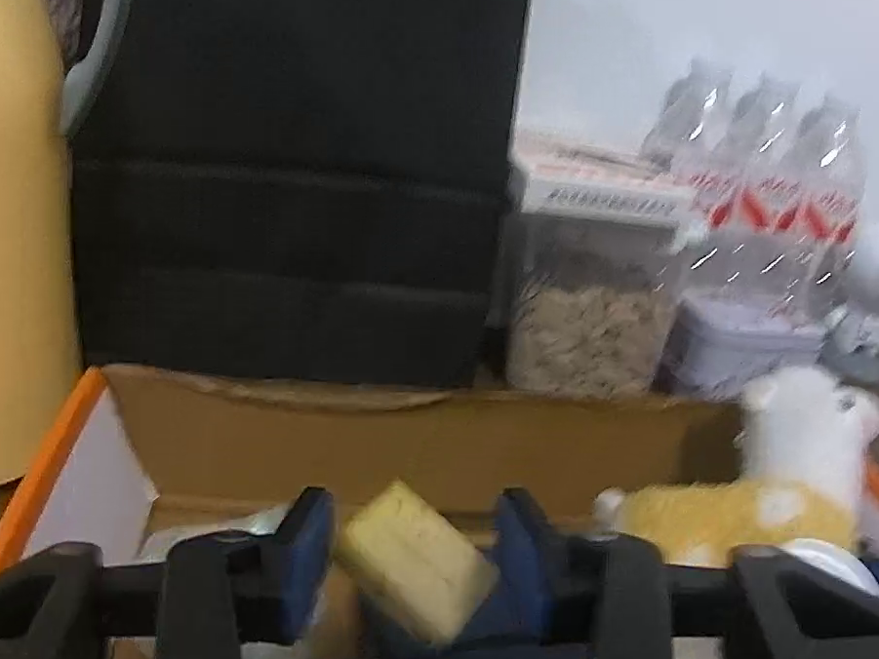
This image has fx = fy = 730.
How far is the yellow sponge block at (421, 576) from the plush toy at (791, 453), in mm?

Approximately 191 millimeters.

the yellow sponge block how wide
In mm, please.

roughly 32 millimeters

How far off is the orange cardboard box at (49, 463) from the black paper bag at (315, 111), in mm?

Around 248 millimeters, point to point.

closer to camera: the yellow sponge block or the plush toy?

Closer: the yellow sponge block

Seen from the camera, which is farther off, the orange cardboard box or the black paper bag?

The black paper bag is deeper.

